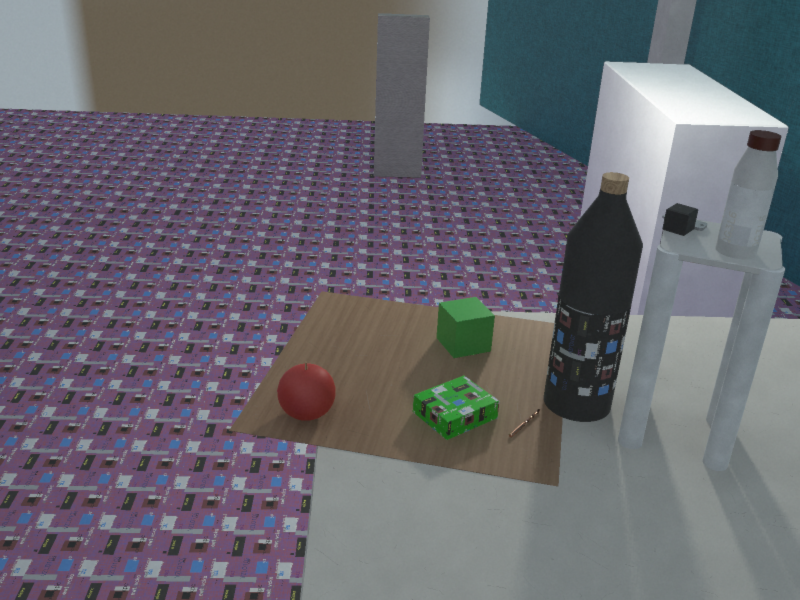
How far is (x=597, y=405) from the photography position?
102.3cm

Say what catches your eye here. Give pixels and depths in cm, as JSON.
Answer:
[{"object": "cube", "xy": [680, 219], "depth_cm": 90.5}]

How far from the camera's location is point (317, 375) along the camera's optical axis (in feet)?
3.24

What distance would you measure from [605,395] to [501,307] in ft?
7.24

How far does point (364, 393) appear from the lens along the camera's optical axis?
3.505 feet

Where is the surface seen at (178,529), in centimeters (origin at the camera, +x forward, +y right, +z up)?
(207.9, -56.6, -58.7)

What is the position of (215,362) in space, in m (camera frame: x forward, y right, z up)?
(2.781, -0.631, -0.214)

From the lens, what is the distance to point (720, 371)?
39.73 inches

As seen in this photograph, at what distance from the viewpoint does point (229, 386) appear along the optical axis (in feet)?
8.72

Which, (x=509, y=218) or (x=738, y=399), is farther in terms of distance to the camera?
(x=509, y=218)

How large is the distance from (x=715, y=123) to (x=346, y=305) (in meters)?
1.25

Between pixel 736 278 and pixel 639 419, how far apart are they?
4.752 ft

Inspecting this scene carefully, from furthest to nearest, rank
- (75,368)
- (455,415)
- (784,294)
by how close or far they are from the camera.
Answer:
(784,294)
(75,368)
(455,415)

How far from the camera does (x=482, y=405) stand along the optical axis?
100.7 cm

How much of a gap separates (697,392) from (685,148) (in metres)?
1.14

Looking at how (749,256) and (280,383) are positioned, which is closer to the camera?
(749,256)

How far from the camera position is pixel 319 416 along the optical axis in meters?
0.99

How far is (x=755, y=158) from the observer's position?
0.82 meters
